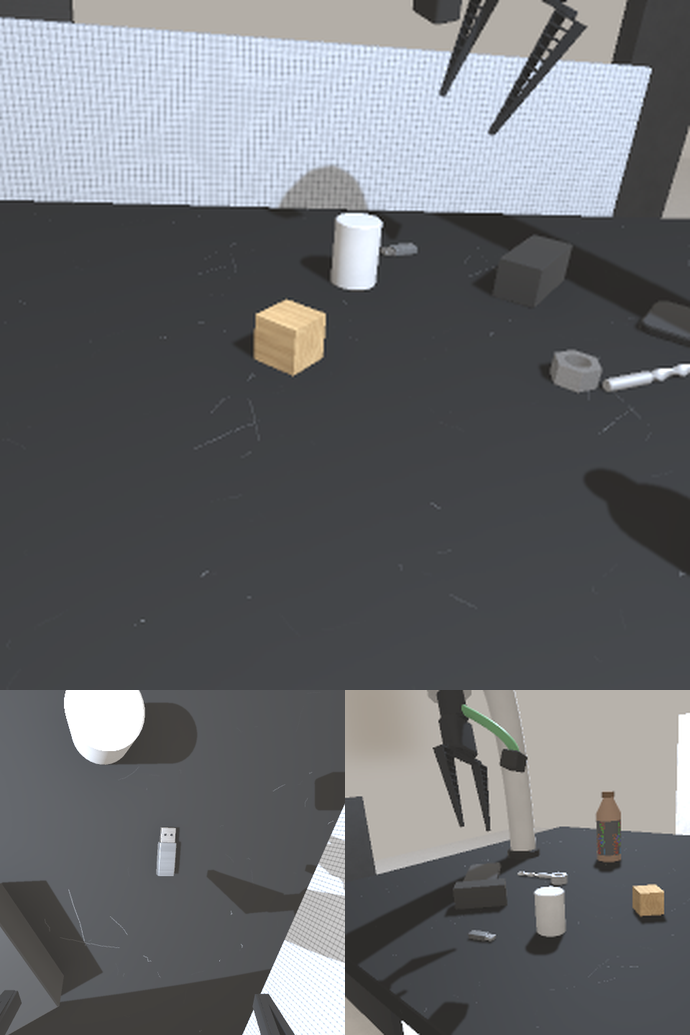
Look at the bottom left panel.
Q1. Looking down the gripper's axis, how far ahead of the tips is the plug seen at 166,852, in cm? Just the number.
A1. 15.4

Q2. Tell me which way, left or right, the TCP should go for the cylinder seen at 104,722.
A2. left

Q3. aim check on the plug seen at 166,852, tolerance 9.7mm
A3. No

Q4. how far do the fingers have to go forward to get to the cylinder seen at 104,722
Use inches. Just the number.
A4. 4.4

